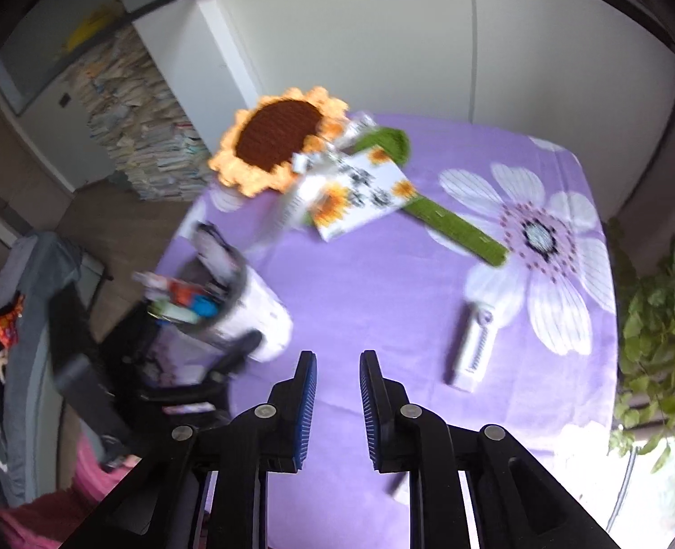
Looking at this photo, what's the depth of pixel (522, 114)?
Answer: 44.7 cm.
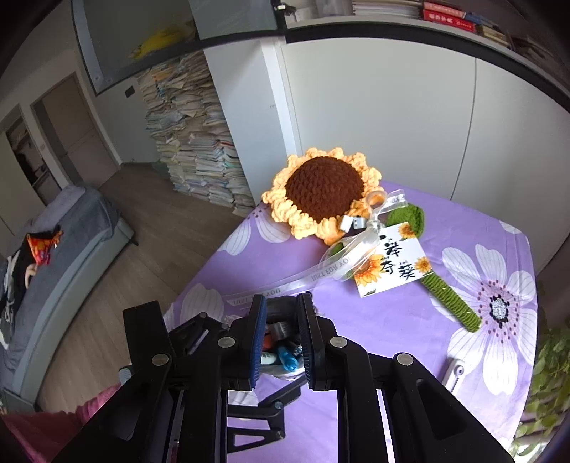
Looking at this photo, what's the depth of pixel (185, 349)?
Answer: 18.0 cm.
